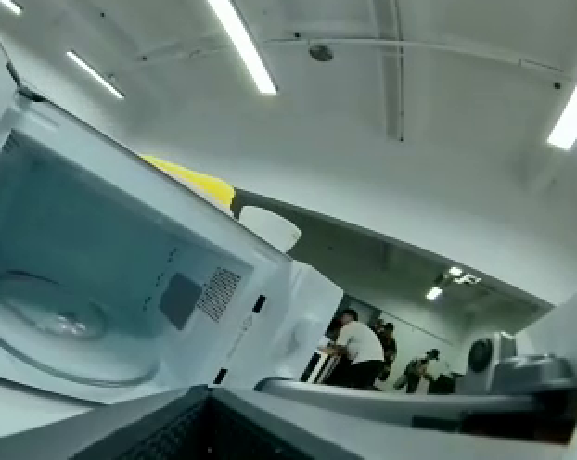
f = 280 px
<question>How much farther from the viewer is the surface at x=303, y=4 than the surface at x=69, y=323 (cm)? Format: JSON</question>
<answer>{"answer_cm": 218}</answer>
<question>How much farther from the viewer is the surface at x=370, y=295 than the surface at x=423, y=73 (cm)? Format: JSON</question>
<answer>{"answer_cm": 256}</answer>
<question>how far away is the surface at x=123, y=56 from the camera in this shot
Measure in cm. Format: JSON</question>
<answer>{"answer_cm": 372}</answer>
